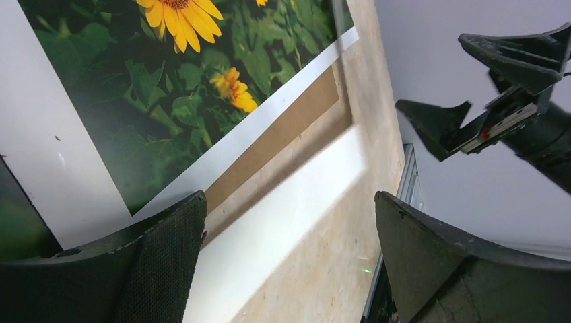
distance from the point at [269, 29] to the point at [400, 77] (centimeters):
42
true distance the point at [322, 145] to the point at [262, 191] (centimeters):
10
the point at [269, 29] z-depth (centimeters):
21
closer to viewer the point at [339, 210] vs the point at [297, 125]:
point at [297, 125]
